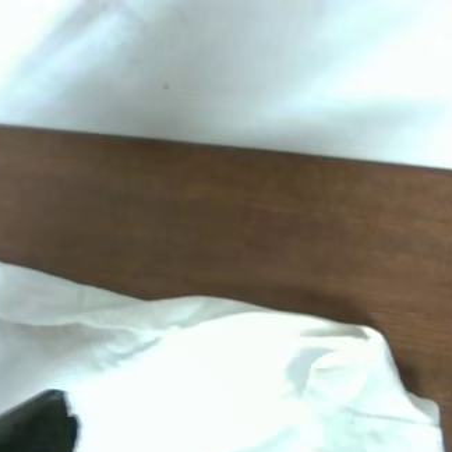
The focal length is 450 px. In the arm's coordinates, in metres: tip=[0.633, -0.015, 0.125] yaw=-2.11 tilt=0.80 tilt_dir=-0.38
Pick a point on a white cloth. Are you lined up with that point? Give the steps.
White cloth: at (242, 402)
Going straight down, the gripper lands at: (318, 418)
Gap right in the picture ≈ -0.037 m
Gap up in the picture ≈ 0.008 m
Picture right, in the arm's axes = (cos(yaw), sin(yaw)) = (cos(-2.11), sin(-2.11)) = (-0.513, -0.858)
Picture up, in the arm's axes = (-sin(yaw), cos(yaw)) = (0.858, -0.513)
Move = gap right × picture right + gap up × picture up = -0.037 × (-0.513, -0.858) + 0.008 × (0.858, -0.513) = (0.026, 0.028) m
New position = tip + move = (0.633, -0.015) + (0.026, 0.028) = (0.659, 0.013) m
Length of the move = √(0.026² + 0.028²) = 0.038 m
Lined up (within 0.02 m)? 0.038 ≥ 0.02, so no
